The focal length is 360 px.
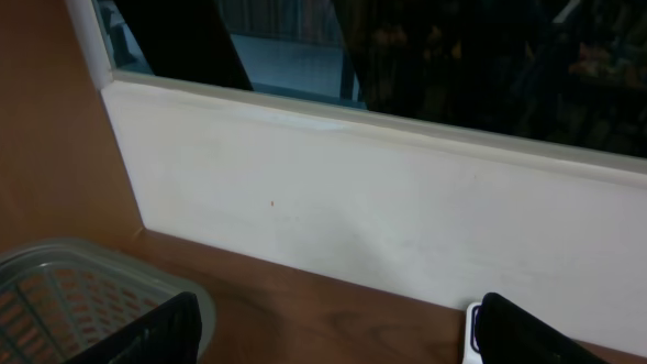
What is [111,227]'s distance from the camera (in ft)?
2.63

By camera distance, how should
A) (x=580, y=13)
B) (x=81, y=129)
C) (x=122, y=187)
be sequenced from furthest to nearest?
1. (x=122, y=187)
2. (x=81, y=129)
3. (x=580, y=13)

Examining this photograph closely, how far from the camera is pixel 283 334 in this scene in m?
0.68

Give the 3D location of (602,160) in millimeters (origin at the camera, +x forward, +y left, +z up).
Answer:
(519, -422, 33)

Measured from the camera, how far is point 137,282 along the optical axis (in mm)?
435

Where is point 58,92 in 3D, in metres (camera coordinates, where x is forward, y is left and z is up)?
(0.627, 0.456, 0.153)

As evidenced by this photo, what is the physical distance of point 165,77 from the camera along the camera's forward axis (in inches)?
27.89

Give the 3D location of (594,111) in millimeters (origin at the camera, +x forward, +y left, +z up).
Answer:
(528, -416, 108)

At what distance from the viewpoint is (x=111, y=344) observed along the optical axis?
67 millimetres

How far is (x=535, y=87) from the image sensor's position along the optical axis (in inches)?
21.03

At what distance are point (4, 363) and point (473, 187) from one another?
697 mm

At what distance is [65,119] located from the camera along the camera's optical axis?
64.7cm

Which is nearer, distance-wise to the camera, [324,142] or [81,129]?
[324,142]

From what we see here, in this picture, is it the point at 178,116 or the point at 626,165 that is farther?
the point at 178,116

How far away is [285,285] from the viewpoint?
2.549ft

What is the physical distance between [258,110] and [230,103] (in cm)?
5.5

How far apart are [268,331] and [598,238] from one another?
600 mm

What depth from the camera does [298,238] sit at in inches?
29.99

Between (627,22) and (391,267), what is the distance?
1.788ft

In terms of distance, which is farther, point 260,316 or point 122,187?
point 122,187

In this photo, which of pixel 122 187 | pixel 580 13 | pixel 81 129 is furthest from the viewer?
pixel 122 187

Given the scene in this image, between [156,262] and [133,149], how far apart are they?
256 mm

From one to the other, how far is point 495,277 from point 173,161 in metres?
0.69
